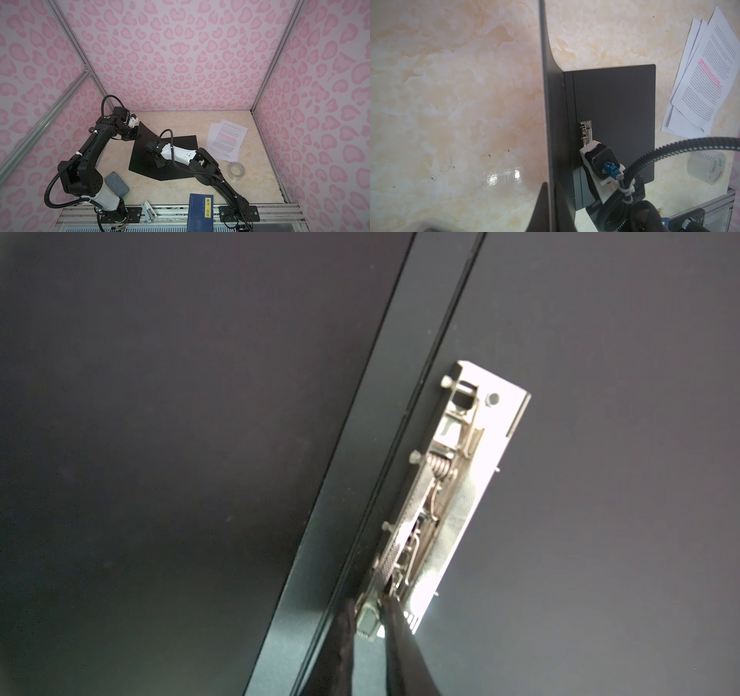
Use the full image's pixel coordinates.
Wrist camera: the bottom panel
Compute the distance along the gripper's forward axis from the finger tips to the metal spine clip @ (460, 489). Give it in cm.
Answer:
1.3
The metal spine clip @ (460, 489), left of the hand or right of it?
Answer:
right
